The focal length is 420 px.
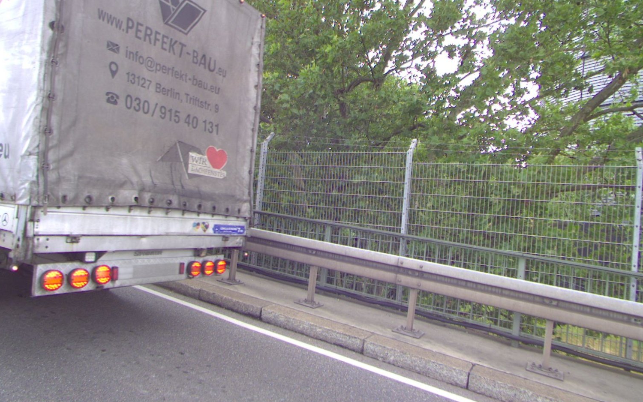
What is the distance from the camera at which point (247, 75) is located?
14.3ft

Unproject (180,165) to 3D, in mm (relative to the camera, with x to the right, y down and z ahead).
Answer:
(-1259, -302, 3722)

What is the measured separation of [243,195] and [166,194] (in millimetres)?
986

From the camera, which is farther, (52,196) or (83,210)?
(83,210)

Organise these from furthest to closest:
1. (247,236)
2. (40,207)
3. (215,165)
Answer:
(247,236) → (215,165) → (40,207)

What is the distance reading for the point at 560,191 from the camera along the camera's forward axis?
5675 millimetres

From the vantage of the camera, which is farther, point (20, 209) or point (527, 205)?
point (527, 205)

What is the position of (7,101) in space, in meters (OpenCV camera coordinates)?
(-2.14, -0.65, 2.80)

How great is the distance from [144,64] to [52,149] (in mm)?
1050

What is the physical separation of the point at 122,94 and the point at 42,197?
3.07 ft

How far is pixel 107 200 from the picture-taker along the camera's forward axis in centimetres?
302

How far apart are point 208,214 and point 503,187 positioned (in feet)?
14.1

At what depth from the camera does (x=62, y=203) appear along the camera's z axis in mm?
2676

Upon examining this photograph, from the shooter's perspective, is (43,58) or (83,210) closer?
(43,58)

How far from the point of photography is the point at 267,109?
469 centimetres

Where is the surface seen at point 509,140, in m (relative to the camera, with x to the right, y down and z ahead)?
(2.75, -0.85, 6.26)

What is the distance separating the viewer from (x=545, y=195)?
5.84 metres

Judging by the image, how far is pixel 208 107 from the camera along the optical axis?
3.97 m

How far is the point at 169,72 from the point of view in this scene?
3.59 meters

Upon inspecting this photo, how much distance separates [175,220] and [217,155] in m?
0.83

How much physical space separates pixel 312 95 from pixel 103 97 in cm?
484

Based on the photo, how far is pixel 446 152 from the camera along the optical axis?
287 inches

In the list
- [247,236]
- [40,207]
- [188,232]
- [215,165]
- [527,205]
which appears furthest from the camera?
[527,205]
